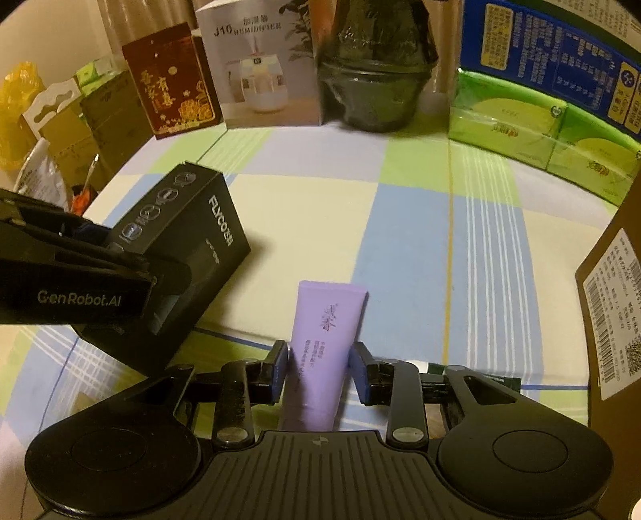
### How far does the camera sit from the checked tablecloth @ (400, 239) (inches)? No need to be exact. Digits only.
9

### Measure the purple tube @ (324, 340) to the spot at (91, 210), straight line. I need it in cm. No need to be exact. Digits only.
36

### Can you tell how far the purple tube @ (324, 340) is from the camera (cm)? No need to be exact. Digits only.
14

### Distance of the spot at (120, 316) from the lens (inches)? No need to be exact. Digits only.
4

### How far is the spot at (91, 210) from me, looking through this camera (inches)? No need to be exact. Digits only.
12

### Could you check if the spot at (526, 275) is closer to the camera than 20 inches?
Yes

